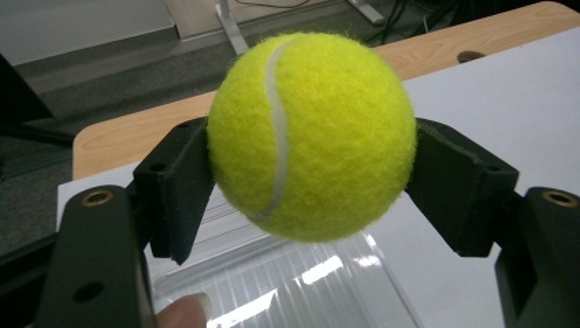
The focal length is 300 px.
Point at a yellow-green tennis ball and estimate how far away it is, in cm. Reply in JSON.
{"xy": [311, 122], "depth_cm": 7.9}
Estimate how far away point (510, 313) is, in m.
0.068
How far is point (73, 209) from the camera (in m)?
0.069
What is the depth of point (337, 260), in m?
0.247
